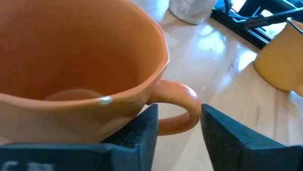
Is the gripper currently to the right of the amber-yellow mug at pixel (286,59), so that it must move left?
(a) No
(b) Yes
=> a
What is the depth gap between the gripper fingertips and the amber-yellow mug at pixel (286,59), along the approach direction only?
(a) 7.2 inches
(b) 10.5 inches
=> a
